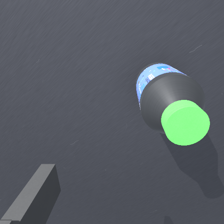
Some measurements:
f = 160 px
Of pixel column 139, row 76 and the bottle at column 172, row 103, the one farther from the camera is pixel column 139, row 76.
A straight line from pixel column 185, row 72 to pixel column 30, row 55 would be 20 centimeters long.
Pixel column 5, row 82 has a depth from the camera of 23 centimeters.
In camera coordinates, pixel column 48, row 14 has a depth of 19 centimeters.
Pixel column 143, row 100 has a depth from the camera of 14 centimeters.
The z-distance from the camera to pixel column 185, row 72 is 20 centimeters.
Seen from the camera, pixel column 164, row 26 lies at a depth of 18 centimeters.
